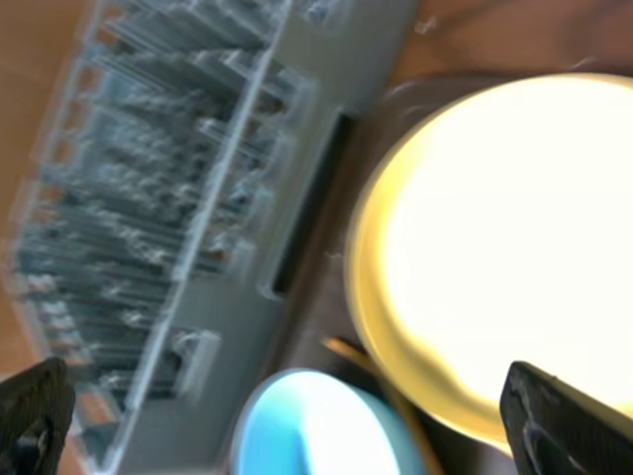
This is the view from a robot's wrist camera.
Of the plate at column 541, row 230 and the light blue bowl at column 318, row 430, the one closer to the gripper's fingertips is the plate.
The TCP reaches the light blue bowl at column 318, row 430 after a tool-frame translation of 0.024 m to the right, 0.171 m down and 0.145 m forward.
